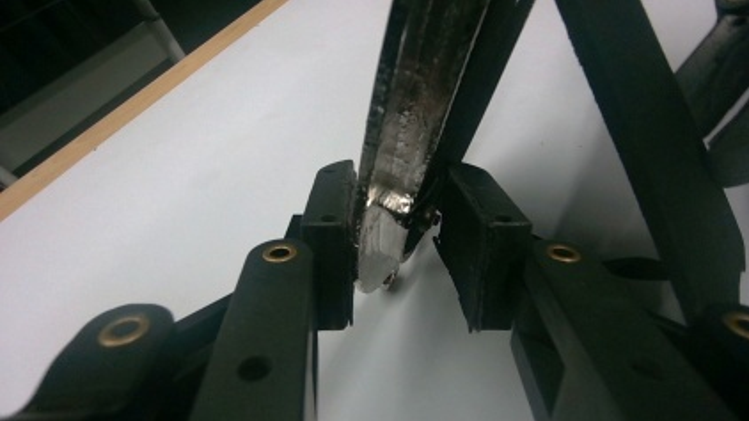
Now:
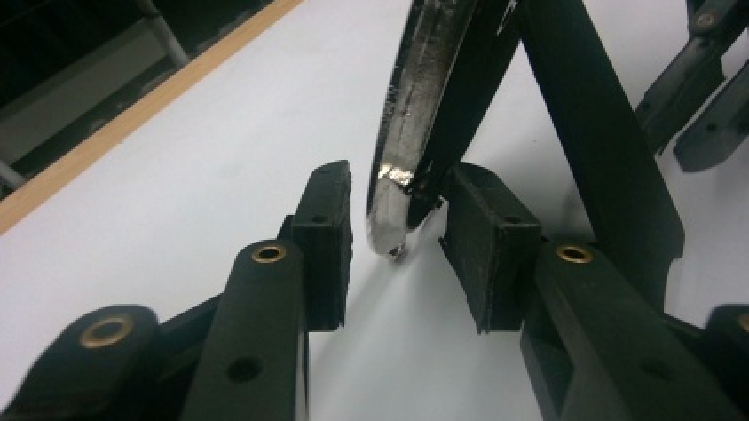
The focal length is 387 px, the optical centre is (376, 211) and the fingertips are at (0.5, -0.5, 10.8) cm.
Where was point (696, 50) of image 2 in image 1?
[728, 30]
